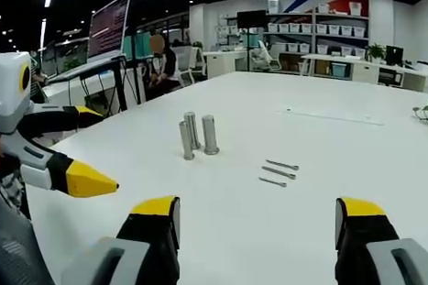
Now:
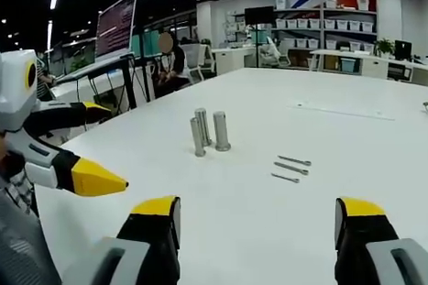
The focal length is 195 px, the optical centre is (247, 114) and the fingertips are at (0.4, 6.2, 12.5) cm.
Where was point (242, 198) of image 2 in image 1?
[231, 201]
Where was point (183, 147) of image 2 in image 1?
[173, 151]
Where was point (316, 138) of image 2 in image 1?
[305, 143]
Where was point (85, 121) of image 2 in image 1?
[77, 125]
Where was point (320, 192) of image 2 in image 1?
[309, 196]
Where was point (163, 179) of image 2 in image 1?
[153, 181]
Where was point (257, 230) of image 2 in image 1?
[246, 233]
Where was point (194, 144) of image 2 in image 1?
[183, 147]
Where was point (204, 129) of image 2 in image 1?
[193, 133]
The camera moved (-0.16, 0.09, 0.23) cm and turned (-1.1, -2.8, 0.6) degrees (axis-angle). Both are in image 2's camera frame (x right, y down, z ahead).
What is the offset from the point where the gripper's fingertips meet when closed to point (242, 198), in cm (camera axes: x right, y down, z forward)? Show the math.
Same point in image 1: (231, 201)
Lens distortion: small
With the camera's turn undone = (231, 201) rotated by (1.1, 2.8, -0.6) degrees = (242, 196)
Disparity in y = 196 - 198 = -2 px, too small to triangulate
Depth ≈ 21.5 cm
Right of the camera ≈ -0.6 cm
Down from the camera ≈ 10.0 cm
Offset = (right, down, depth) - fingertips = (-0.6, 10.0, 21.5) - (0.4, 6.2, 12.5) = (-1.0, 3.8, 9.0) cm
Between the fingers? no
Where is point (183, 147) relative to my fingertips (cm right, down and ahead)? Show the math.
Same point in image 1: (173, 151)
Lens distortion: small
With the camera's turn undone = (173, 151) rotated by (1.1, 2.8, -0.6) degrees = (184, 147)
Disparity in x = 184 - 183 = 1 px, too small to triangulate
Depth ≈ 32.9 cm
Right of the camera ≈ -11.4 cm
Down from the camera ≈ 6.0 cm
Offset = (right, down, depth) - fingertips = (-11.4, 6.0, 32.9) - (0.4, 6.2, 12.5) = (-11.8, -0.2, 20.4) cm
Between the fingers? no
